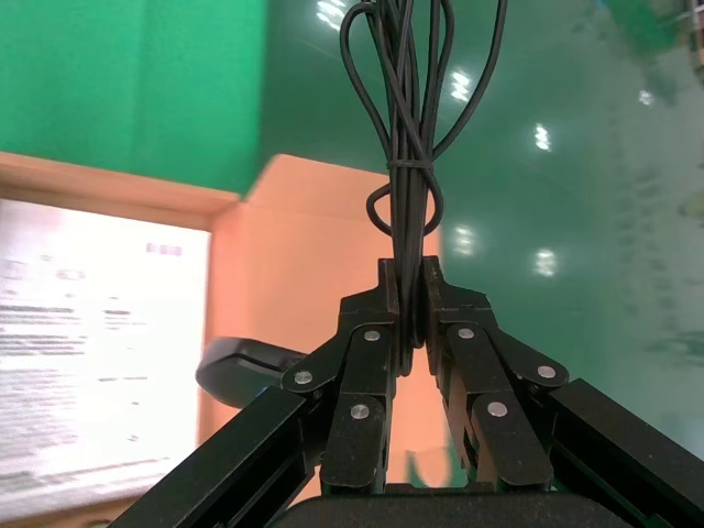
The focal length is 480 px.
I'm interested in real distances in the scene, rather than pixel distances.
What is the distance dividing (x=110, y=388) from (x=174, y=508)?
332 mm

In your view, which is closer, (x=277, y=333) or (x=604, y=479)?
(x=604, y=479)

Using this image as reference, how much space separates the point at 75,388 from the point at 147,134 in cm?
20.8

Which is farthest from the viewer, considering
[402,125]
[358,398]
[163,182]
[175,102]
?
[175,102]

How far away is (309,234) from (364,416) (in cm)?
33.9

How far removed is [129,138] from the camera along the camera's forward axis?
400 mm

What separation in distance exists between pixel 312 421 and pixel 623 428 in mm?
59

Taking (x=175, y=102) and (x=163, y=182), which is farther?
(x=175, y=102)

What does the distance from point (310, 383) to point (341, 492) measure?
2.9 centimetres

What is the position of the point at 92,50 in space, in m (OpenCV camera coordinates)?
(-0.204, -0.169, 0.389)

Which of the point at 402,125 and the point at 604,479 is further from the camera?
the point at 402,125

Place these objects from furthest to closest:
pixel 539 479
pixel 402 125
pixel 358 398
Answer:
pixel 402 125 → pixel 358 398 → pixel 539 479

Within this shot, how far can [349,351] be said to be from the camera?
110 mm

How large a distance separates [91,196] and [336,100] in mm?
299

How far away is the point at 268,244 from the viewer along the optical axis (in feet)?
1.299

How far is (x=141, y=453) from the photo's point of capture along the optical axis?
369mm

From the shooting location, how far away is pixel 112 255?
0.376 m

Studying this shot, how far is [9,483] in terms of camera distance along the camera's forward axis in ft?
1.040

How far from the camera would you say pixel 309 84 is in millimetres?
536

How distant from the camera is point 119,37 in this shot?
404 millimetres

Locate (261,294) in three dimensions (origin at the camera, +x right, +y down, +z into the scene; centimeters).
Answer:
(-7.1, 2.4, 38.5)

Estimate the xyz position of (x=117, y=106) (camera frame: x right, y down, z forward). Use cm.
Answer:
(-18.9, -12.7, 39.7)

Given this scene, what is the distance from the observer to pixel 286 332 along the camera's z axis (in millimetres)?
392
